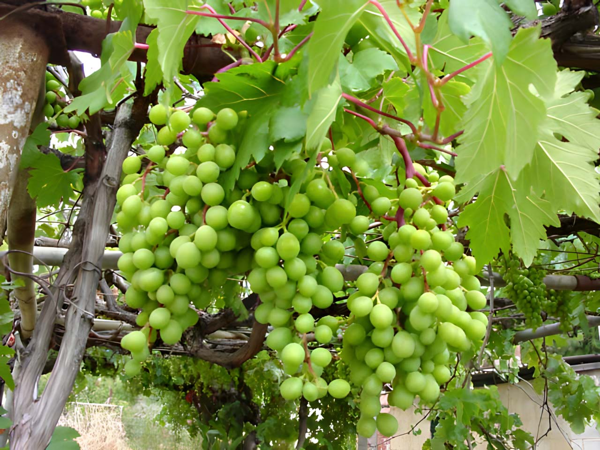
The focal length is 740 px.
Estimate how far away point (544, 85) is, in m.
0.567
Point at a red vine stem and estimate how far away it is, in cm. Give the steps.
Position in the image: (225, 17)
Edge pixels: (186, 10), (268, 24)
Size in the image = sqrt((268 - 186)^2 + (24 - 10)^2) = 83 px
Physical size: about 7.5 cm
Distance = focal length * physical size / size in the image = 740 * 7.5 / 83 = 66.9 cm
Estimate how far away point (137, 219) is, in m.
0.735
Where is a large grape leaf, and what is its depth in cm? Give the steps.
Position in the image: (506, 108)
Edge pixels: (468, 180), (539, 29)
Size in the image = sqrt((539 - 468)^2 + (180 - 29)^2) = 167 px
Physical size: about 13.0 cm
Distance = focal length * physical size / size in the image = 740 * 13.0 / 167 = 57.6 cm
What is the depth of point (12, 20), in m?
0.862
